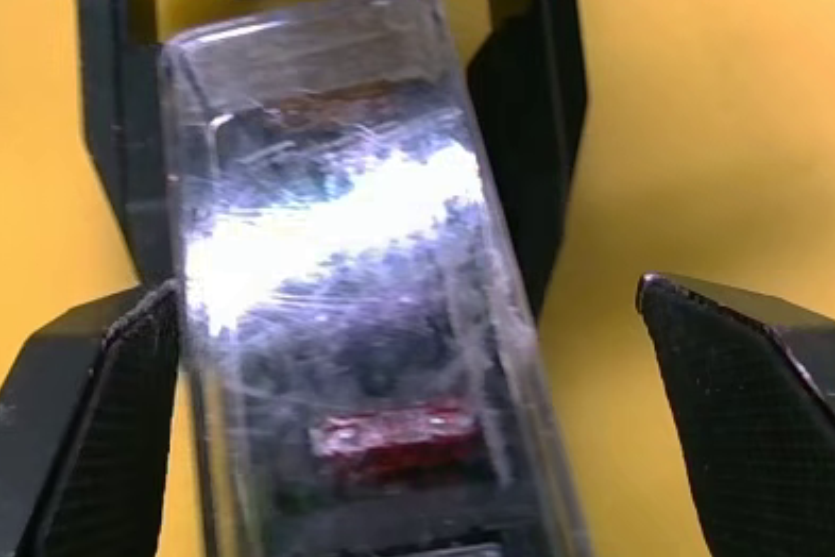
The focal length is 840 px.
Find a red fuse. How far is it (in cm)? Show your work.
Position in the image: (394, 443)
Edges: (314, 455), (478, 429)
Apparent span = sqrt((478 - 314)**2 + (455 - 429)**2) = 166 px
True span ~ 1.9 cm
Depth = focal length * true span / apparent span = 840 * 1.9 / 166 = 9.6 cm
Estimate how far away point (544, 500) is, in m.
0.090
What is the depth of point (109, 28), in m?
0.125
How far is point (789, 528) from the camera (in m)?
0.072
